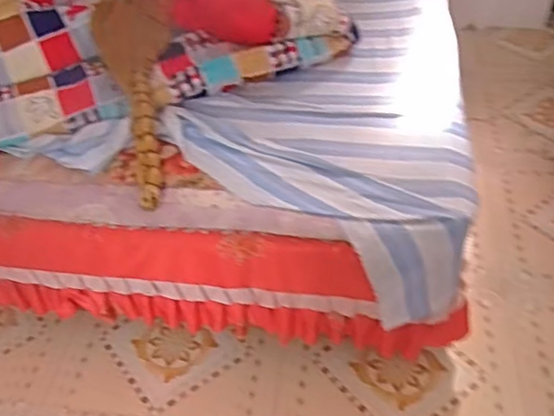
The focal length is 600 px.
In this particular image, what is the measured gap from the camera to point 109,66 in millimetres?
1547

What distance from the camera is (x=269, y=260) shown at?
1.25m

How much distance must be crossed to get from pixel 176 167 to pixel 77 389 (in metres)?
0.61

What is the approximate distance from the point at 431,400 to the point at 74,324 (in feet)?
3.11

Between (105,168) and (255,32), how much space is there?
556 millimetres

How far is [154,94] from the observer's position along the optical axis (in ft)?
4.94

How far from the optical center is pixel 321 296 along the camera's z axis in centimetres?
130.6

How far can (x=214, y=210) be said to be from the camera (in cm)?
130.3

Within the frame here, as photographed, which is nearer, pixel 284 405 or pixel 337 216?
pixel 337 216

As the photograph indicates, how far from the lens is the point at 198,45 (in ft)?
5.42

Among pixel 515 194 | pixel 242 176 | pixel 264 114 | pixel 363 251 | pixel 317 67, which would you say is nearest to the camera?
pixel 363 251

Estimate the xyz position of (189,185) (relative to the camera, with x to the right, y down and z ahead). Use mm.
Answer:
(-200, -50, 1349)

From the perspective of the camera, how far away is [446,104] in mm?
1524

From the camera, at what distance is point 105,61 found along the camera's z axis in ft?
5.11

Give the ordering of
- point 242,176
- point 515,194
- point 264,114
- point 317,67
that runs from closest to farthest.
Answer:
point 242,176
point 264,114
point 317,67
point 515,194

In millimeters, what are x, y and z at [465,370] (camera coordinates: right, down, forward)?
(455, 397, 1464)

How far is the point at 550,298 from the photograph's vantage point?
64.87 inches

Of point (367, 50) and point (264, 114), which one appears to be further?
point (367, 50)

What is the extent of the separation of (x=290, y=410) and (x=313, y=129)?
0.68 meters

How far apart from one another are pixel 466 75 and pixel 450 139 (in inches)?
43.02

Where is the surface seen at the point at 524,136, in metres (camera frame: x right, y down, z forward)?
(0.841, -0.241, 2.130)

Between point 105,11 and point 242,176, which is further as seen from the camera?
point 105,11

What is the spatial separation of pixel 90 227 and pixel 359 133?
667mm
